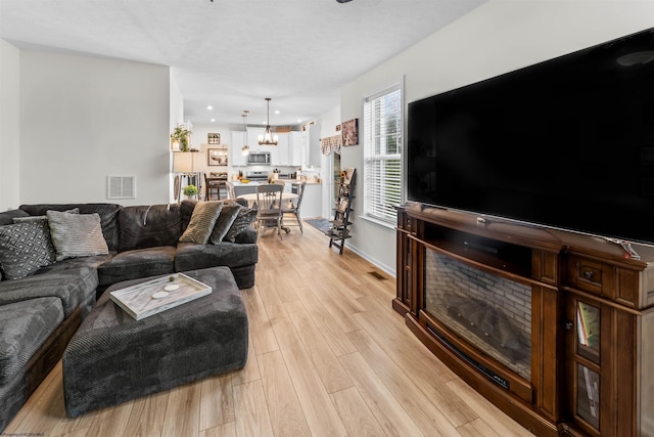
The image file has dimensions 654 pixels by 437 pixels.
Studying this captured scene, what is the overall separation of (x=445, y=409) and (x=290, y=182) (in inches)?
258

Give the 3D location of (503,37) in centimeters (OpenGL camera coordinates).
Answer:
(130, 134, -229)

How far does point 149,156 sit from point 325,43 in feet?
8.84

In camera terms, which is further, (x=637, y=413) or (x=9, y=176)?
(x=9, y=176)

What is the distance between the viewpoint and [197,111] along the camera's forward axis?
7.15 m

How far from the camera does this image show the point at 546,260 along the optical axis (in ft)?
4.80

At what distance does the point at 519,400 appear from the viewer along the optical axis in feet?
5.31

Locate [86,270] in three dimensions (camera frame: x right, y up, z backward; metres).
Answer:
(-2.02, -0.44, -2.61)

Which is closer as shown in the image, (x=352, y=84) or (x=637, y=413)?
(x=637, y=413)

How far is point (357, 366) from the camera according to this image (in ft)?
6.82

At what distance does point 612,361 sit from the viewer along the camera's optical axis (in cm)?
125

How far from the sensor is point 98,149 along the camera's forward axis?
3.94m

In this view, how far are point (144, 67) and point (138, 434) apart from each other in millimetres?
4143

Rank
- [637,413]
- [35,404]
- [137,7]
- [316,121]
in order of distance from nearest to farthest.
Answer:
[637,413] → [35,404] → [137,7] → [316,121]

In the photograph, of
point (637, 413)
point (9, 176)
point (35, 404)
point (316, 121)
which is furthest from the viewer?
point (316, 121)

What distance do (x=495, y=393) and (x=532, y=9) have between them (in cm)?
242

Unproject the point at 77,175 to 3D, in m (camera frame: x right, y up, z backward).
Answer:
(-3.14, 0.54, -3.90)

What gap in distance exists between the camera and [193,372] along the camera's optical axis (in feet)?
6.15

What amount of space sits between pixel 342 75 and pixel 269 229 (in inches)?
138

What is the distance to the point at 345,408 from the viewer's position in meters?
1.71

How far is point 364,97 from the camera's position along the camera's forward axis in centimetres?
435

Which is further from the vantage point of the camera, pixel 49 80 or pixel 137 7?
pixel 49 80

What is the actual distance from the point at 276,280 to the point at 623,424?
3.04 m
